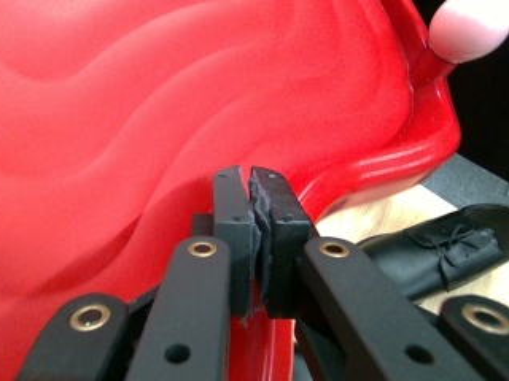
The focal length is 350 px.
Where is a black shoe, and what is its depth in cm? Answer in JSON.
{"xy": [435, 256], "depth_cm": 40.7}
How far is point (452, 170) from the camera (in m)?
1.434
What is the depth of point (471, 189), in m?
1.387
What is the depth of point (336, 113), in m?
0.153
